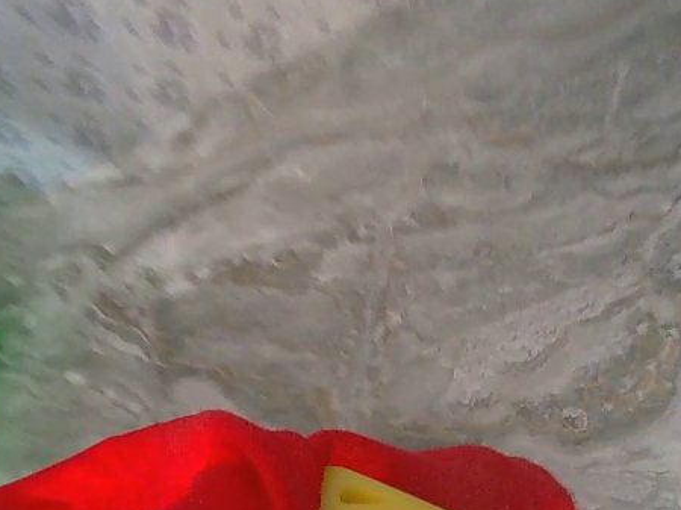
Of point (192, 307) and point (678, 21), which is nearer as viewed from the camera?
point (678, 21)

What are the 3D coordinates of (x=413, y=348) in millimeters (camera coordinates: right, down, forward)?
(56, 73, 459)

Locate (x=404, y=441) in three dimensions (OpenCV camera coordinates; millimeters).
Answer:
(48, 139, 440)

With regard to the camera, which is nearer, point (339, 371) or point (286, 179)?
point (339, 371)

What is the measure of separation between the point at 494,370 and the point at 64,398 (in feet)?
1.449

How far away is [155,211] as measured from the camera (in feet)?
2.040

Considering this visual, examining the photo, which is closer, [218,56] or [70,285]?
[218,56]

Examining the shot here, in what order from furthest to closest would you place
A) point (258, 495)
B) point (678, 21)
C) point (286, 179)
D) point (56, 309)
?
point (56, 309)
point (286, 179)
point (678, 21)
point (258, 495)

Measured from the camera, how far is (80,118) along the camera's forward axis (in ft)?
2.024

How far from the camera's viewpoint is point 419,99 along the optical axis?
1.717 ft

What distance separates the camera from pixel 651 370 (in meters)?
0.389

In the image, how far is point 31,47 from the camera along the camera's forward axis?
0.522 metres

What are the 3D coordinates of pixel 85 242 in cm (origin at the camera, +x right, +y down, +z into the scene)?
(-29.1, -1.4, 65.5)

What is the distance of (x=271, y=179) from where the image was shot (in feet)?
1.862

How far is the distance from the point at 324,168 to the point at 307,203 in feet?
0.117

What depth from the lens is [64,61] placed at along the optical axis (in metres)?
0.544

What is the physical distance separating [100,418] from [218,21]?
40.1 centimetres

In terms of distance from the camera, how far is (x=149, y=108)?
62.5 cm

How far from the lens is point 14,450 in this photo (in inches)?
23.95

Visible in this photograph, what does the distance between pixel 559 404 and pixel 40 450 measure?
511mm

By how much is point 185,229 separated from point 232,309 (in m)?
0.110

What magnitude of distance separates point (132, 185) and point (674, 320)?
52.9cm

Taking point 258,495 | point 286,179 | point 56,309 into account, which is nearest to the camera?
point 258,495
